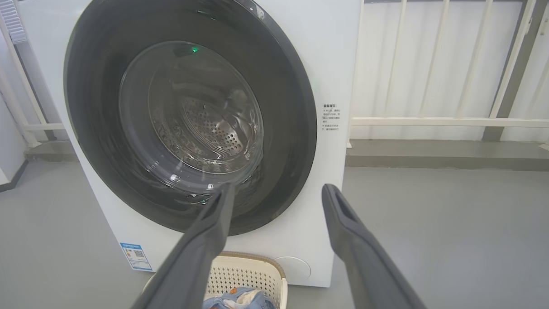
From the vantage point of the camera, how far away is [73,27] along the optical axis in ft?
1.200

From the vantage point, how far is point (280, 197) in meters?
0.437

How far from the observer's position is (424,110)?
1.257 metres

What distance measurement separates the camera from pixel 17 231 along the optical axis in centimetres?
87.6

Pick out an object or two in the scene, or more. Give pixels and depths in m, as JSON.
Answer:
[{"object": "door", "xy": [95, 127], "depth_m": 0.445}, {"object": "railing", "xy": [452, 122], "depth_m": 1.236}]

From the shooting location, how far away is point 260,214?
0.458 m

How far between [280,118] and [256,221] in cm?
22.0

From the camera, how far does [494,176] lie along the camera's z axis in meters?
1.100

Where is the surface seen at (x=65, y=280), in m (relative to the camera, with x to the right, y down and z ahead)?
(-0.668, 0.401, 0.649)

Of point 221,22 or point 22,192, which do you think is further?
point 22,192

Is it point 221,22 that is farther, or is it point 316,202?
point 316,202

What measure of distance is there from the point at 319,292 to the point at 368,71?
114.7cm

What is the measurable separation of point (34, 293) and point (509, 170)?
2.061m

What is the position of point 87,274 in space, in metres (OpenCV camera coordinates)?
(-0.607, 0.388, 0.668)

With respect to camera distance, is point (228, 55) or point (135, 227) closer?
point (228, 55)

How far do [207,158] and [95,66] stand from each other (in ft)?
0.845

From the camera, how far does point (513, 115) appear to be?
123.2 centimetres

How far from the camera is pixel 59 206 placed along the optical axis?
1.036 meters
